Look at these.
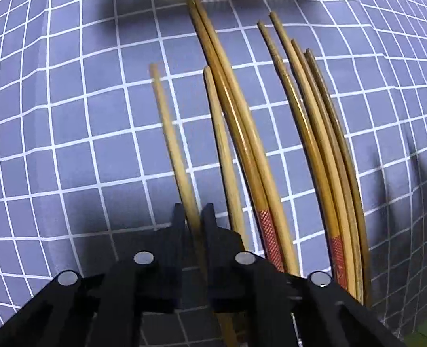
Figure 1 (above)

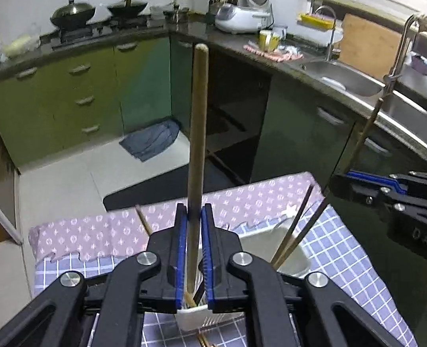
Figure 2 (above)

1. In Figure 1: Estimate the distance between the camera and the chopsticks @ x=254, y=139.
Approximately 132 millimetres
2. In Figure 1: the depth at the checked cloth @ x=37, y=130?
Approximately 124 millimetres
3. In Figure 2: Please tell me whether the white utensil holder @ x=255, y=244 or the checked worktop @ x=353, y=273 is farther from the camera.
The checked worktop
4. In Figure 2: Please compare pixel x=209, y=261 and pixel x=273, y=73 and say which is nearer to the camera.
Pixel x=209, y=261
